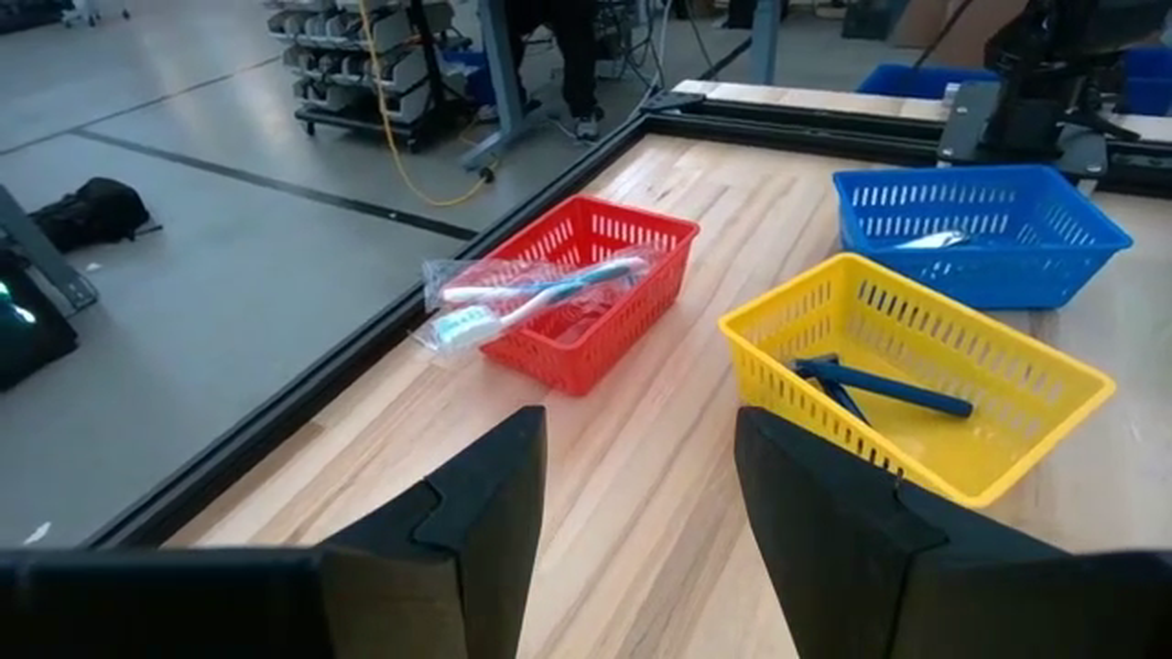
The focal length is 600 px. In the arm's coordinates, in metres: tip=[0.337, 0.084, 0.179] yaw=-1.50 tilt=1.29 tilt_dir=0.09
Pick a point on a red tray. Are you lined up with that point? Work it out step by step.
Red tray: pixel (596, 284)
Spot straight below the gripper: below the image
Error right in the image ≈ -0.017 m
Error up in the image ≈ 0.259 m
Image right, in the arm's axes = (cos(yaw), sin(yaw)) = (cos(-1.50), sin(-1.50)) = (0.071, -0.997)
Image up, in the arm's axes = (-sin(yaw), cos(yaw)) = (0.997, 0.071)
Move = error right * image right + error up * image up = -0.017 * (0.071, -0.997) + 0.259 * (0.997, 0.071) = (0.257, 0.035) m
Target = tip + move = (0.337, 0.084) + (0.257, 0.035) = (0.594, 0.119) m
Length of the move = sqrt(0.257^2 + 0.035^2) = 0.259 m
Lined up (within 0.02 m)? 0.259 >= 0.02, so no
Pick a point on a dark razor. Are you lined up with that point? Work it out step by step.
Dark razor: pixel (887, 388)
Spot straight below the gripper: below the image
Error right in the image ≈ 0.143 m
Error up in the image ≈ 0.170 m
Image right, in the arm's axes = (cos(yaw), sin(yaw)) = (cos(-1.50), sin(-1.50)) = (0.071, -0.997)
Image up, in the arm's axes = (-sin(yaw), cos(yaw)) = (0.997, 0.071)
Move = error right * image right + error up * image up = 0.143 * (0.071, -0.997) + 0.170 * (0.997, 0.071) = (0.180, -0.131) m
Target = tip + move = (0.337, 0.084) + (0.180, -0.131) = (0.517, -0.047) m
Length of the move = sqrt(0.180^2 + (-0.131)^2) = 0.223 m
Lined up (within 0.02 m)? 0.223 >= 0.02, so no
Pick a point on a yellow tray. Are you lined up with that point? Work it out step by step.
Yellow tray: pixel (953, 456)
Spot straight below the gripper: below the image
Error right in the image ≈ 0.169 m
Error up in the image ≈ 0.137 m
Image right, in the arm's axes = (cos(yaw), sin(yaw)) = (cos(-1.50), sin(-1.50)) = (0.071, -0.997)
Image up, in the arm's axes = (-sin(yaw), cos(yaw)) = (0.997, 0.071)
Move = error right * image right + error up * image up = 0.169 * (0.071, -0.997) + 0.137 * (0.997, 0.071) = (0.149, -0.159) m
Target = tip + move = (0.337, 0.084) + (0.149, -0.159) = (0.486, -0.075) m
Length of the move = sqrt(0.149^2 + (-0.159)^2) = 0.218 m
Lined up (within 0.02 m)? 0.218 >= 0.02, so no
